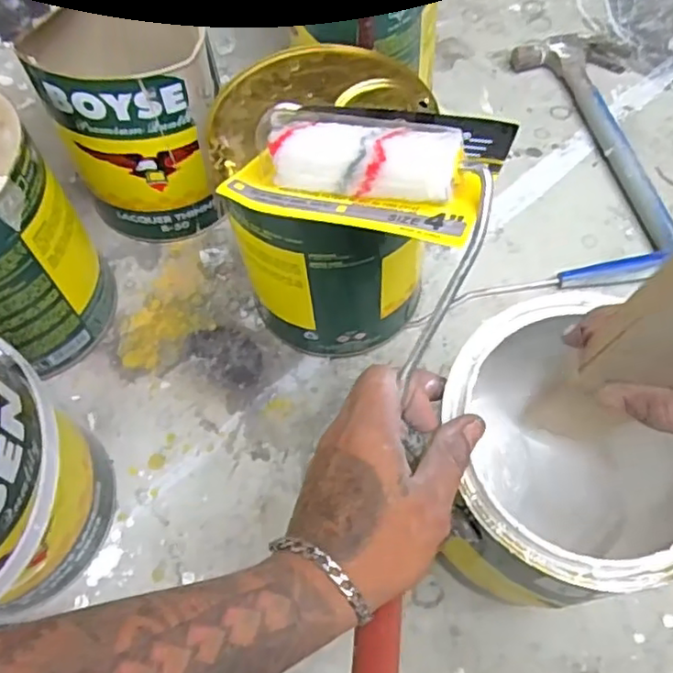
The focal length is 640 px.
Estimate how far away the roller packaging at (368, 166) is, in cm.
34.9
